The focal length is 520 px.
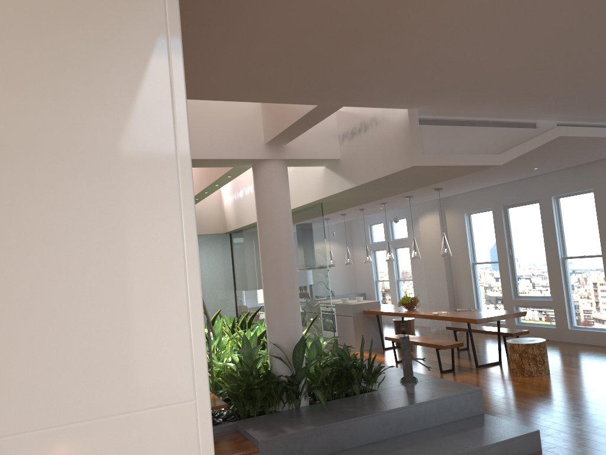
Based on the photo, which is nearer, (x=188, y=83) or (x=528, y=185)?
(x=188, y=83)

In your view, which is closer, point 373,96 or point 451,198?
point 373,96

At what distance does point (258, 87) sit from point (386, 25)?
3.20 ft

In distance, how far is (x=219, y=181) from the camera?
638 centimetres

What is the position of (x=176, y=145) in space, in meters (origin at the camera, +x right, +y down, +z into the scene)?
(-0.28, -0.18, 1.16)

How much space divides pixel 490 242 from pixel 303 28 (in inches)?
328

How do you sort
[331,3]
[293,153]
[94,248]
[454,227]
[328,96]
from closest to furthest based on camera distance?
1. [94,248]
2. [331,3]
3. [328,96]
4. [293,153]
5. [454,227]

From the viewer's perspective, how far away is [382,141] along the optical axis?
172 inches

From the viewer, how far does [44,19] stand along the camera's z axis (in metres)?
1.08

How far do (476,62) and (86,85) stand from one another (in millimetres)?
2631

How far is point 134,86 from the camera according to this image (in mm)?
1138

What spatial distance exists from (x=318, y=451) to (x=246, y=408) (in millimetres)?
1060

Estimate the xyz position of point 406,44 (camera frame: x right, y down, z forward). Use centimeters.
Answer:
(55, -97, 279)

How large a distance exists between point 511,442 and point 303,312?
2932 millimetres

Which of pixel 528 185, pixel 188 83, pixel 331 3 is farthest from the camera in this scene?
pixel 528 185

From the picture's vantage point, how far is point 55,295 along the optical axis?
1.03m

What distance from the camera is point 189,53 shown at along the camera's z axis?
2.65 meters

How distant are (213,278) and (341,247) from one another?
6018 mm

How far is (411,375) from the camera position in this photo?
16.8 ft

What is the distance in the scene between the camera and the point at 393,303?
1281 cm

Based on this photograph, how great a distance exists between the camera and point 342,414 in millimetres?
4244

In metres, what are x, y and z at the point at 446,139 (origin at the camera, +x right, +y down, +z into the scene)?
(1.18, -0.72, 4.30)

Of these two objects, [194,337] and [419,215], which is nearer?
[194,337]
